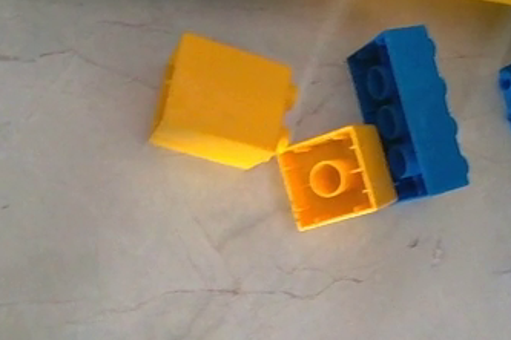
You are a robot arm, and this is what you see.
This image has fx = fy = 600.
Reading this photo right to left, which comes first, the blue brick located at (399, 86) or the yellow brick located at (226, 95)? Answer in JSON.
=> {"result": "the blue brick"}
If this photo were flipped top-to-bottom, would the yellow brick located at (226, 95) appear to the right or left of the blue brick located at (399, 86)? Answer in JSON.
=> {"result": "left"}
